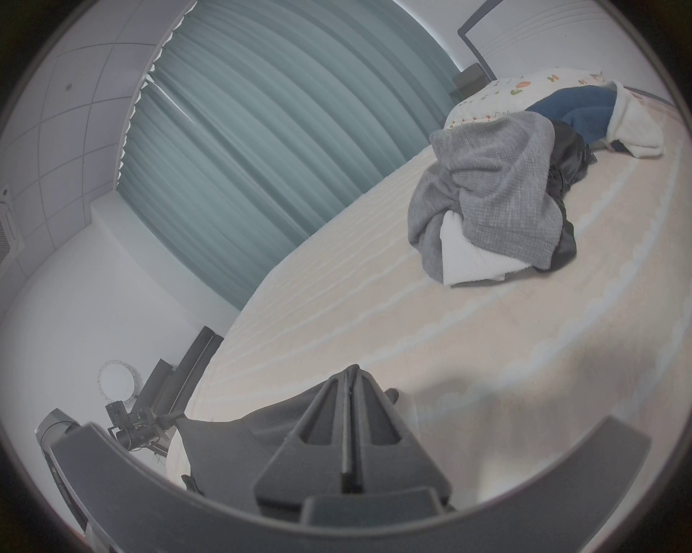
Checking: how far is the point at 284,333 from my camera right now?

17.5 in

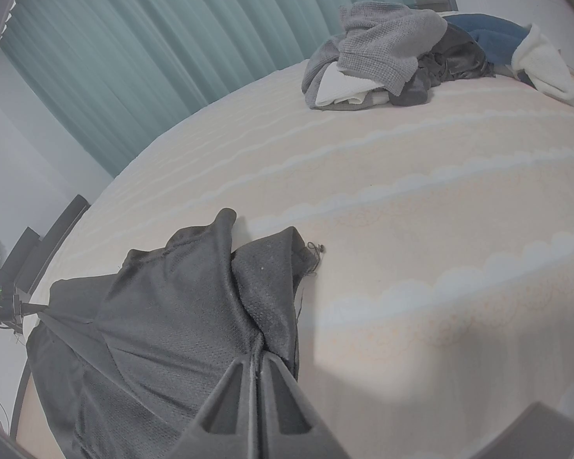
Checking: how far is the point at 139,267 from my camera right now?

6.5 in

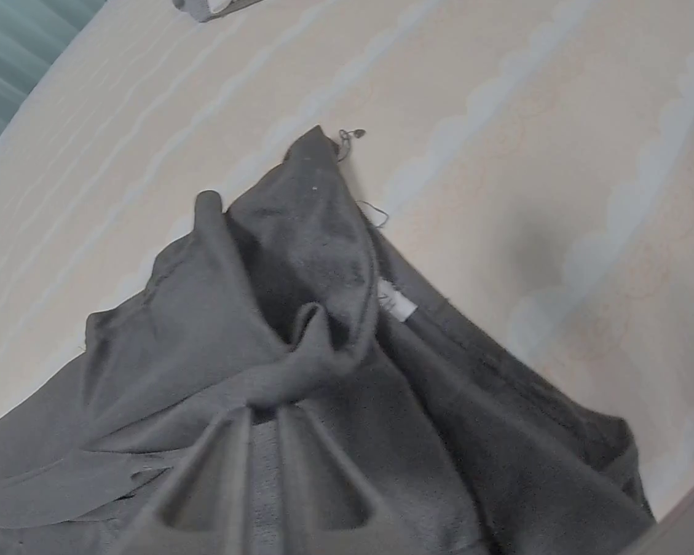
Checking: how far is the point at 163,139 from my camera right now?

8.2 in

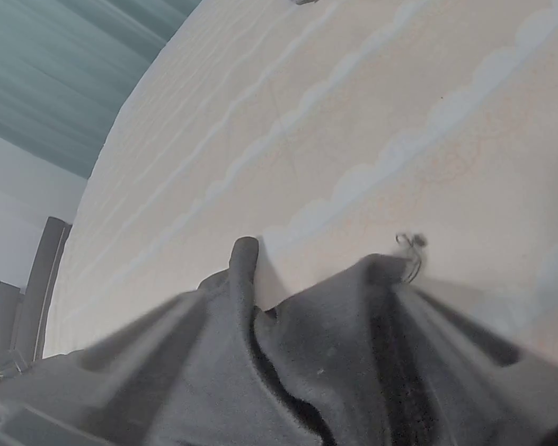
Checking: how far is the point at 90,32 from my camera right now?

45.4 in

